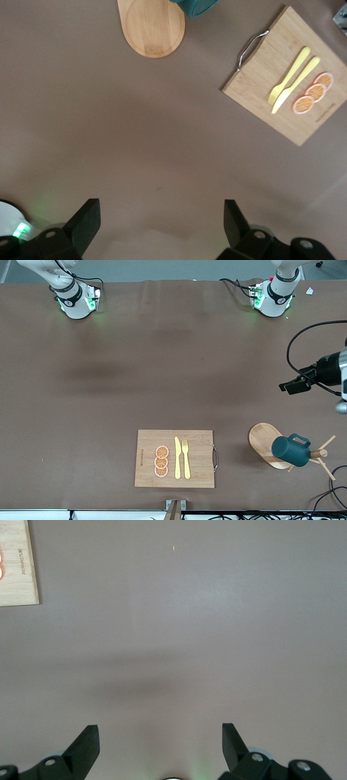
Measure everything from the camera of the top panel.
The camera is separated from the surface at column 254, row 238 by 4.0in.
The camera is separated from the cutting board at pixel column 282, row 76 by 21.3in.
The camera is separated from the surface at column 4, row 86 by 18.9in.
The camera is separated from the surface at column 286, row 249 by 4.0in.
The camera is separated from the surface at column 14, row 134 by 21.0in.
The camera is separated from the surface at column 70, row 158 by 23.1in.
